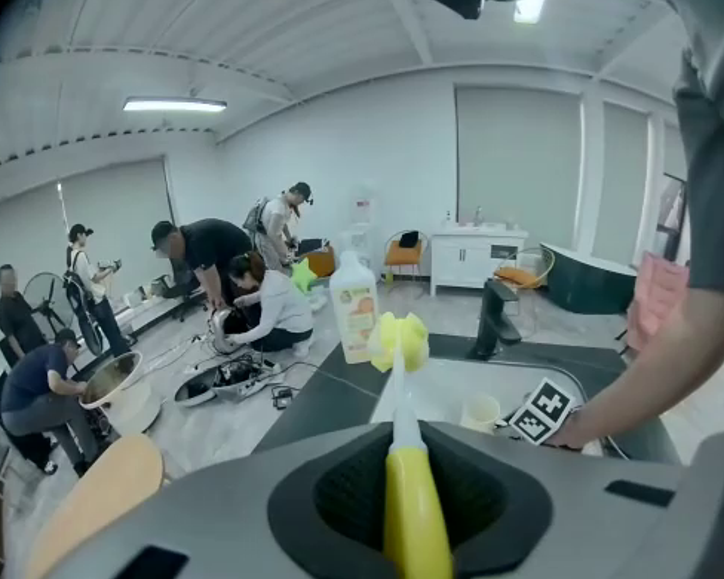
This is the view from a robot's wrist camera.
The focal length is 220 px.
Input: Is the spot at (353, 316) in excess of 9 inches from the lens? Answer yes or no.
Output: yes
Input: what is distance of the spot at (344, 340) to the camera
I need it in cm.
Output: It's roughly 51.1 centimetres from the lens.
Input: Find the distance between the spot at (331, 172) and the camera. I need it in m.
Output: Approximately 2.997 metres.
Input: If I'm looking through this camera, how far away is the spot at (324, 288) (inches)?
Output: The camera is 108.1 inches from the spot at (324, 288).
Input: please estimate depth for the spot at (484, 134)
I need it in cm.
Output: Looks like 218.8 centimetres.
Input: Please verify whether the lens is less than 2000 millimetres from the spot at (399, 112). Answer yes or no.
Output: no
